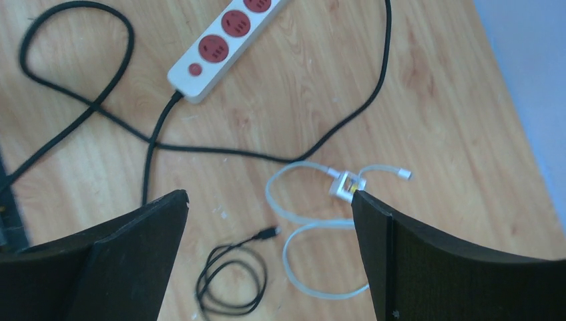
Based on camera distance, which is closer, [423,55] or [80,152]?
[80,152]

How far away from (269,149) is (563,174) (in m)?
0.45

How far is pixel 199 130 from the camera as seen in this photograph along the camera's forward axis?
37.1 cm

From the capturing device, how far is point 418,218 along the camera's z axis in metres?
0.41

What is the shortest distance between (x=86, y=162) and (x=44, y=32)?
0.17m

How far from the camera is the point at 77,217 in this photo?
0.34m

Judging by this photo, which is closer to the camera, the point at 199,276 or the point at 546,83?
the point at 199,276

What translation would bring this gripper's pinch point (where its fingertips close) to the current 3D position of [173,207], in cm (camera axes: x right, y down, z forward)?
(-4.2, 0.2, -2.1)

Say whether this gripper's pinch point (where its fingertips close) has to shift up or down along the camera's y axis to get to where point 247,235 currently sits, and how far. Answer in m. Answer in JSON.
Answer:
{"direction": "down", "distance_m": 0.079}

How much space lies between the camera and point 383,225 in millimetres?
103

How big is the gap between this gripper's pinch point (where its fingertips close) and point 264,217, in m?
0.23

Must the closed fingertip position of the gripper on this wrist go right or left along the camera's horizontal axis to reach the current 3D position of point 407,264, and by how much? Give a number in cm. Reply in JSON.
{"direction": "right", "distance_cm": 4.3}

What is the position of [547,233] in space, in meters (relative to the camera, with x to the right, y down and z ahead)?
(0.423, 0.117, 0.450)

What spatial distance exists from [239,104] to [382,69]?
219 millimetres

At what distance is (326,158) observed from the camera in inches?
15.66

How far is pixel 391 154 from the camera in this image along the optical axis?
41.6cm

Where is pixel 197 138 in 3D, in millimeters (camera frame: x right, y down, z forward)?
(-106, -26, 369)

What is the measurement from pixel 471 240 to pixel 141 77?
519mm

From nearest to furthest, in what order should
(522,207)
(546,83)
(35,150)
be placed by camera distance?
(35,150), (546,83), (522,207)

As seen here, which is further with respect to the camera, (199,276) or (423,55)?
(423,55)

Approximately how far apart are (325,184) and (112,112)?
0.944ft

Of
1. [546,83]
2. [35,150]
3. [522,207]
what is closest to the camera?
[35,150]

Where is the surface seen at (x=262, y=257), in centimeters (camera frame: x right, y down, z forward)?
(-2.3, 12.6, 36.9)

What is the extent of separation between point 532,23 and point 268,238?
1.574ft

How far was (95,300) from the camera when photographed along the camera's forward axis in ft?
0.25

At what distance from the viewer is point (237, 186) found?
0.37 metres

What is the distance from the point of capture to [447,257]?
0.07 metres
